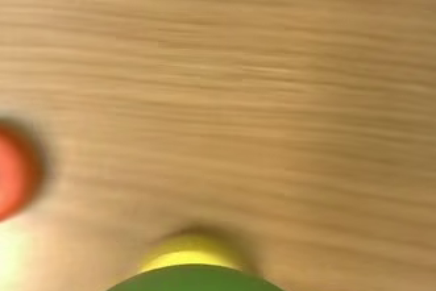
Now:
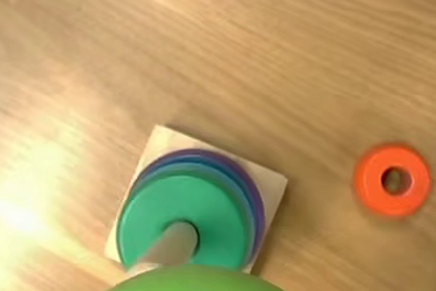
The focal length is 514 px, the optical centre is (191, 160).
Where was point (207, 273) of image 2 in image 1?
moved
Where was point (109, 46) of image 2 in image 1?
out of view
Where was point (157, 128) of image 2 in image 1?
out of view
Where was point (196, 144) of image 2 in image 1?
out of view
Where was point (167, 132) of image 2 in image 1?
out of view
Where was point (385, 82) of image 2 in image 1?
out of view
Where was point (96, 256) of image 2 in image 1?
out of view
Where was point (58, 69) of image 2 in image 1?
out of view
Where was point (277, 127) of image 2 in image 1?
out of view
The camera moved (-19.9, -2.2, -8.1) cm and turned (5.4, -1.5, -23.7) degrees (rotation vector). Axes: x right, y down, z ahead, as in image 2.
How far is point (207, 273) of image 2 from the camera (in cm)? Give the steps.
In image 1: it moved, so can't triangulate
Depth by eye ≈ 8.6 cm
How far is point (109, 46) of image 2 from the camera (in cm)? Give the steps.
In image 1: out of view, so can't triangulate
Depth by eye ≈ 31.9 cm
